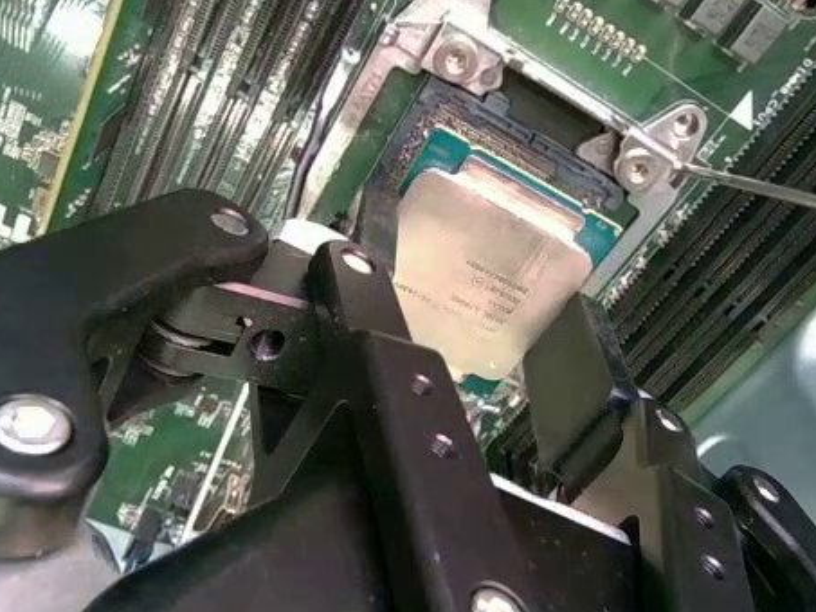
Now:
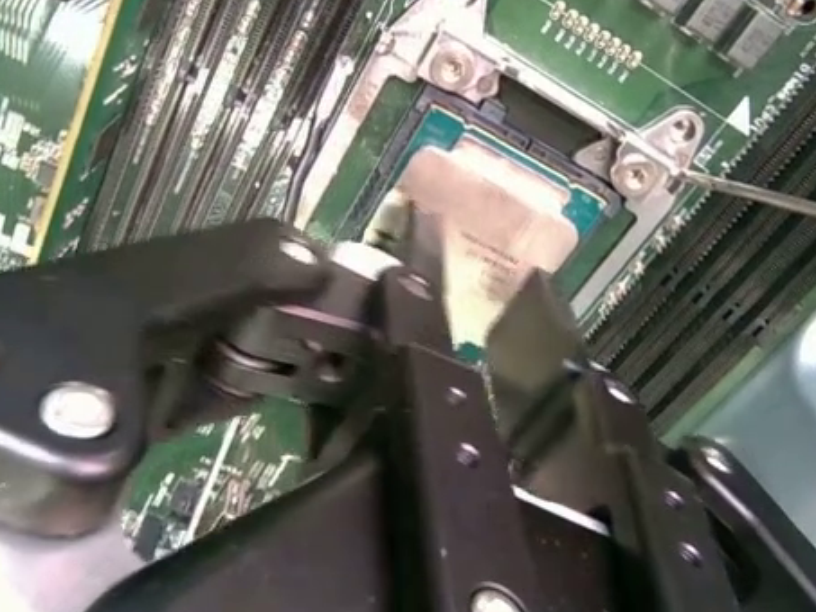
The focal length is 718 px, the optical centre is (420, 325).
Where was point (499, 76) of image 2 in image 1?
[504, 68]
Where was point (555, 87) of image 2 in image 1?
[560, 80]
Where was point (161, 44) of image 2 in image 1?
[164, 34]
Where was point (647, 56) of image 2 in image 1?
[651, 50]
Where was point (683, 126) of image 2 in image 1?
[686, 121]
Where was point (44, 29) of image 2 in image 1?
[46, 18]
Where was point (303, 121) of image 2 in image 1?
[306, 113]
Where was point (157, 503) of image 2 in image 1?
[156, 496]
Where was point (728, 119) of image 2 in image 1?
[731, 114]
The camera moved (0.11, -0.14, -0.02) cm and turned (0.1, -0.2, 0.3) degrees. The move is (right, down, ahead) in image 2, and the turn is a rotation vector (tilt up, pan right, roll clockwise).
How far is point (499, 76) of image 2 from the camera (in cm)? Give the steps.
Match in image 1: (504, 68)
Lens distortion: small
With the camera's turn undone = (504, 68) rotated by (-0.1, 0.2, -0.3) degrees = (505, 69)
Disparity in y = 69 − 76 = -7 px, too small to triangulate
Depth by eye ≈ 14.6 cm
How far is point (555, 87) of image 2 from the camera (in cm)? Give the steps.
Match in image 1: (560, 80)
Lens distortion: small
With the camera's turn undone = (560, 80) rotated by (-0.1, 0.2, -0.3) degrees = (561, 80)
Disparity in y = 80 − 87 = -7 px, too small to triangulate
Depth by eye ≈ 14.4 cm
